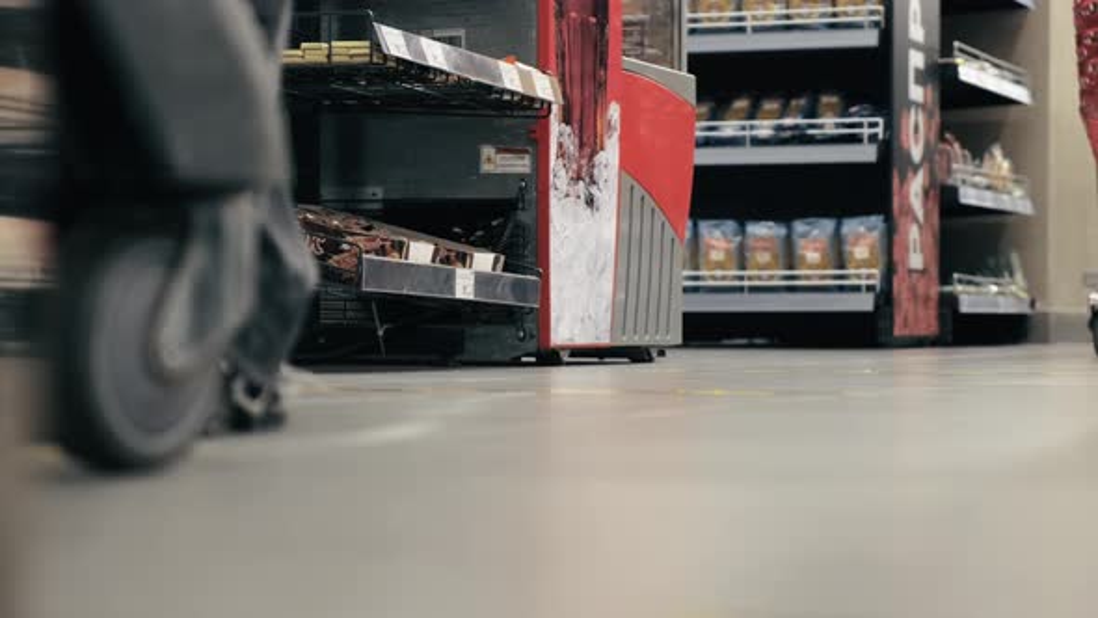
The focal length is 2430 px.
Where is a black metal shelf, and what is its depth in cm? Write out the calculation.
Location: (415, 77)
Opposite edges: (285, 66), (559, 90)
Span in pixels = sqrt((559 - 285)^2 + (90 - 66)^2) = 275 px
Real span: about 44.0 cm
Depth = focal length * real span / span in pixels = 2430 * 44.0 / 275 = 388.8 cm
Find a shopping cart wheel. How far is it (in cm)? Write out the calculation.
Location: (121, 354)
Opposite edges: (105, 226), (136, 470)
Span in pixels = sqrt((136 - 105)^2 + (470 - 226)^2) = 246 px
Real span: about 11.7 cm
Depth = focal length * real span / span in pixels = 2430 * 11.7 / 246 = 115.6 cm
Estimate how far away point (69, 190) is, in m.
1.144
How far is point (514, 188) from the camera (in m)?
4.501
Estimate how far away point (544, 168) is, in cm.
447.1
